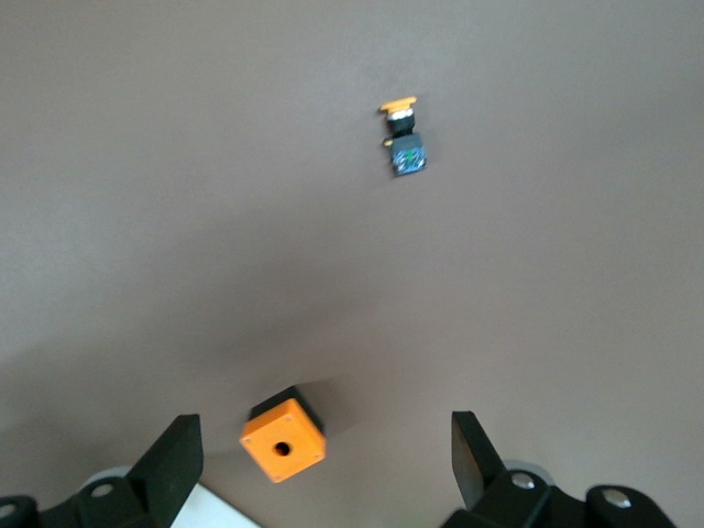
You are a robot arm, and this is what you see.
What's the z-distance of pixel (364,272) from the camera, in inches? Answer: I'd say 21 in.
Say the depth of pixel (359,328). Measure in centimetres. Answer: Somewhere near 54 cm.
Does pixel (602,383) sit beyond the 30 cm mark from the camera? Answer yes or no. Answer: yes
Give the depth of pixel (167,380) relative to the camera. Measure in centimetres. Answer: Pixel (167,380) sits about 55 cm away.
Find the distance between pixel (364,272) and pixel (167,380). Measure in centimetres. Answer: Best guess: 29 cm.
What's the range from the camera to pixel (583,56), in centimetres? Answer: Pixel (583,56) sits about 46 cm away.
